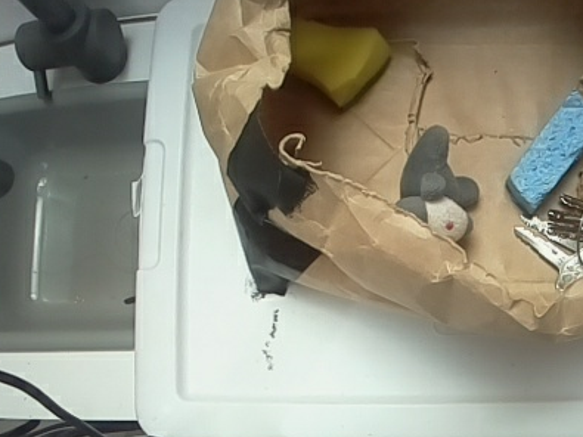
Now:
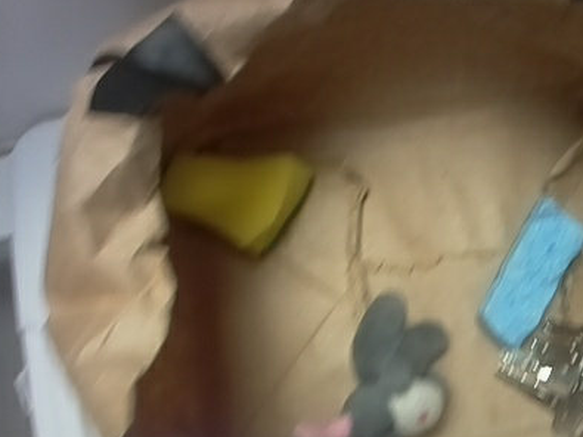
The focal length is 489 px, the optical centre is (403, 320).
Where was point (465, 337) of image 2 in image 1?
[494, 200]
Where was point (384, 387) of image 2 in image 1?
[423, 192]
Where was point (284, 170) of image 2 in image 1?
[369, 38]
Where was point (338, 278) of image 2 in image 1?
[398, 137]
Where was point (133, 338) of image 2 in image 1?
[261, 76]
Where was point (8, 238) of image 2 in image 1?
[144, 80]
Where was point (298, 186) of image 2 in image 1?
[378, 57]
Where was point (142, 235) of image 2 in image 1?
[276, 22]
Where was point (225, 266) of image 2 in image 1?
[313, 114]
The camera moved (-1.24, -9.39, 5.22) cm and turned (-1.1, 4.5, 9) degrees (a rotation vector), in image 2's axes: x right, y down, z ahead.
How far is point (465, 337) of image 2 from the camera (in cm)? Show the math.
Match in image 1: (494, 200)
Lens distortion: small
With the camera's turn undone = (494, 200) rotated by (1.1, -4.5, -9) degrees = (435, 182)
Disparity in y = 182 - 337 = -155 px
Pixels from centre = 182 - 320 = -138 px
Depth = (focal length * move down - pixels from centre * move ahead) / disparity = (489 * (-9.39) - (-138) * 5.22) / (-155) = (-4591.71 - (-720.36)) / (-155) = -3871.35 / (-155) = 25.0 cm
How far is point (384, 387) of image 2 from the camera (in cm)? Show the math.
Match in image 1: (423, 192)
Lens distortion: small
With the camera's turn undone = (423, 192) rotated by (1.1, -4.5, -9) degrees = (364, 183)
Disparity in y = 183 - 387 = -204 px
Pixels from centre = 183 - 320 = -137 px
Depth = (focal length * move down - pixels from centre * move ahead) / disparity = (489 * (-9.39) - (-137) * 5.22) / (-204) = (-4591.71 - (-715.14)) / (-204) = -3876.57 / (-204) = 19.0 cm
